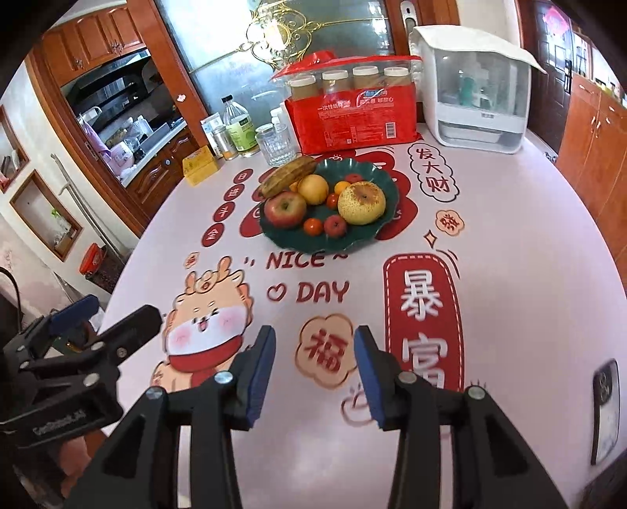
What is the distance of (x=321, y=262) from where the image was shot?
349mm

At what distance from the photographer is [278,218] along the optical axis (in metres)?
0.361

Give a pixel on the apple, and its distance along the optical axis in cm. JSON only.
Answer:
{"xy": [285, 210], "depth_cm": 36.1}

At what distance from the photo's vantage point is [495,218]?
12.32 inches

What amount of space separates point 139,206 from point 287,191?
1261mm

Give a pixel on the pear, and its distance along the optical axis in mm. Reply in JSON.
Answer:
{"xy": [361, 204], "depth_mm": 321}

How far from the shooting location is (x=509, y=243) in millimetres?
282

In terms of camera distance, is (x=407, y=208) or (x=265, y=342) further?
(x=407, y=208)

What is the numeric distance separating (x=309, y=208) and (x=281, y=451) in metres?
0.371

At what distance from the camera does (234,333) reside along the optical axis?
31.6 centimetres

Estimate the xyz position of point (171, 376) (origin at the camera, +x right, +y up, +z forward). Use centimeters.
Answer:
(-22.2, -16.6, 29.8)

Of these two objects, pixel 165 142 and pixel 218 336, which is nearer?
pixel 218 336

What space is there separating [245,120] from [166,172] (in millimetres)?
1210

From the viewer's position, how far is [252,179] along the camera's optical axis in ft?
1.772

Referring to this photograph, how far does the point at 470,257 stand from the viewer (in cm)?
29.0

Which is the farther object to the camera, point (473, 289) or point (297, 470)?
point (473, 289)

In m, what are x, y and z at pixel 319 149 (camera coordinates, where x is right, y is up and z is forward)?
(0.012, 0.282, 0.512)

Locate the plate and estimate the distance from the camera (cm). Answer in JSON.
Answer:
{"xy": [314, 245], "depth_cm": 35.3}

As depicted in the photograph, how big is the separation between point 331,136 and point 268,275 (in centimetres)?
34.8

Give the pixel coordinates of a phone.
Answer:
(606, 407)

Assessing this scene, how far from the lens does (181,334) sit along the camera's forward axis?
1.106 feet
